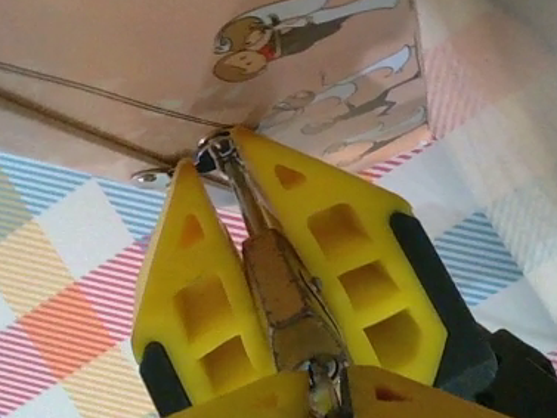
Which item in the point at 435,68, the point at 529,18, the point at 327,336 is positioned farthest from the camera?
the point at 435,68

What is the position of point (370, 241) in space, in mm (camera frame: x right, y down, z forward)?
(18, 6, 110)

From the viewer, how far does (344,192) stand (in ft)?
0.37

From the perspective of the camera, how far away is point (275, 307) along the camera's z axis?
10.0 centimetres

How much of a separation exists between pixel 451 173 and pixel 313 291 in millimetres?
542

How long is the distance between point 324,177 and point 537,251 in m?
0.32

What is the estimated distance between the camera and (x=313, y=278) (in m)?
0.11

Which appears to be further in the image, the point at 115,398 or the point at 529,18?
the point at 115,398

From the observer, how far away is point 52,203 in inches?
26.78

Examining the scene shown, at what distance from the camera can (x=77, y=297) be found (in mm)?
691

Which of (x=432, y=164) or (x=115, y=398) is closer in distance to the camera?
(x=432, y=164)

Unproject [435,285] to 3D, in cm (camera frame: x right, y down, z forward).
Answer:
(3.0, 1.4, 10.8)

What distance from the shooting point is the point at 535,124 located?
21.4 centimetres

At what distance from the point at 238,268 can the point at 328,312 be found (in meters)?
0.02

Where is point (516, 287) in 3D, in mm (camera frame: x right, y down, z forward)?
(259, 85, 620)

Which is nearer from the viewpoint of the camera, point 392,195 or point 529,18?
point 392,195

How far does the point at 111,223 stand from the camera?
2.208ft

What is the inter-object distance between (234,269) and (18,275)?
660 mm

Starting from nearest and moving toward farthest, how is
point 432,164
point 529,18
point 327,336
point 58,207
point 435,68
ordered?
point 327,336 < point 529,18 < point 435,68 < point 432,164 < point 58,207

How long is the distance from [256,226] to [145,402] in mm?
638

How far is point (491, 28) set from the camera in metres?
0.19

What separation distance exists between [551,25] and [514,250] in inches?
15.15

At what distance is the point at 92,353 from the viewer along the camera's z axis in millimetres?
698
